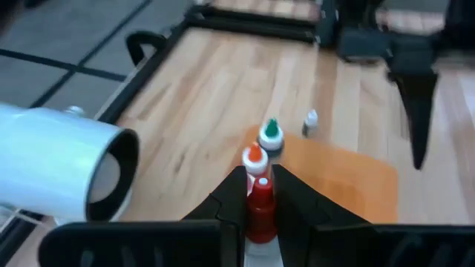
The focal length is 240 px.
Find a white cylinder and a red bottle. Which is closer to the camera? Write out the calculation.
White cylinder: at (56, 144), depth ~ 21.3 cm
Red bottle: at (261, 229), depth ~ 8.9 cm
Depths: 8.9 < 21.3
Answer: red bottle
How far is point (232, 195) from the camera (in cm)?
7.5
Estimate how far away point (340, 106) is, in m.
0.425
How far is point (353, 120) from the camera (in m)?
0.404
